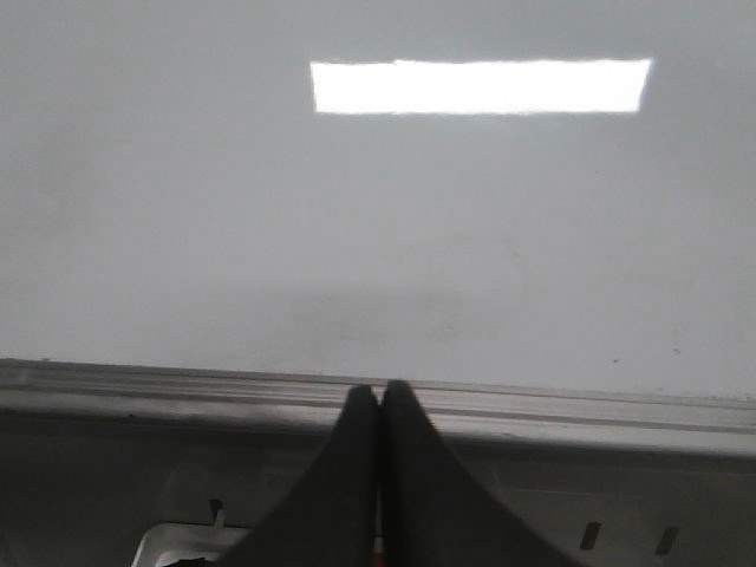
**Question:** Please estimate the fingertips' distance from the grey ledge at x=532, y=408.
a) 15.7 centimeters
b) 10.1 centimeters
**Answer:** b

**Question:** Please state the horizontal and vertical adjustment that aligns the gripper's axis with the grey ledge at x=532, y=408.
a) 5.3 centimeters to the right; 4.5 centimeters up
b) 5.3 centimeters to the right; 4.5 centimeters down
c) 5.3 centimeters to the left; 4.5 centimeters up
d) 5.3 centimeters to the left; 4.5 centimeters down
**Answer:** b

